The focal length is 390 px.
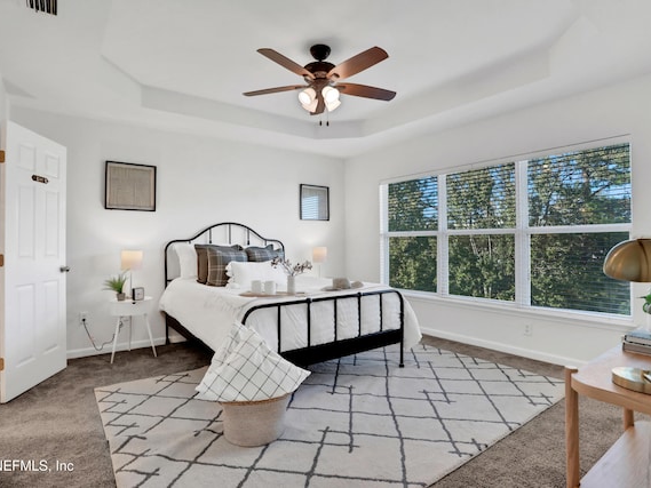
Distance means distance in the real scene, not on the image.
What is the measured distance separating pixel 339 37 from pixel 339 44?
0.10m

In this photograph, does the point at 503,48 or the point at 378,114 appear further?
the point at 378,114

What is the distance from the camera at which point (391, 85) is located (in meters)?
3.83

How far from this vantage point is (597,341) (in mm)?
3438

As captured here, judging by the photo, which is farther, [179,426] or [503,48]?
[503,48]

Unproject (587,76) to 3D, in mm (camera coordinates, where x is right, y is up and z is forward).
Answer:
(2108, 1356, 3203)

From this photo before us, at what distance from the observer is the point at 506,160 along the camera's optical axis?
13.4ft

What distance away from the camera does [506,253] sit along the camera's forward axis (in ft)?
13.7

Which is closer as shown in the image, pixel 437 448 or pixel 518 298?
pixel 437 448

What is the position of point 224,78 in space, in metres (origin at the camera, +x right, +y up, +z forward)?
(-0.94, 1.55, 3.60)

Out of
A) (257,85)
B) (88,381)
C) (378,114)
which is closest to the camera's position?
(88,381)

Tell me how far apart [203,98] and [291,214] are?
1.97m

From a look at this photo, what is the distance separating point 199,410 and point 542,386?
2.59 meters

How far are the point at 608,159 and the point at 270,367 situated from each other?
334cm

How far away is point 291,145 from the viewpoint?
5210 mm

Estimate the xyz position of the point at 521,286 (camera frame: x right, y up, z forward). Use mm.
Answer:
(1978, -428, 4006)

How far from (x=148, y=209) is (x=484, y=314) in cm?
388

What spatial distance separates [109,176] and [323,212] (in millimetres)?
2879

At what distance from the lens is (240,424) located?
2.13 meters

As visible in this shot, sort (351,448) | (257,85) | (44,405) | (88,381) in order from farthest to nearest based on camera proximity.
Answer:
(257,85) > (88,381) > (44,405) > (351,448)

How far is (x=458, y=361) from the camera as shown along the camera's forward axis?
3.72m

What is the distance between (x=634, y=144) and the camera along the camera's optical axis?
10.6ft

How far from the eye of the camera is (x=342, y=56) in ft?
10.6
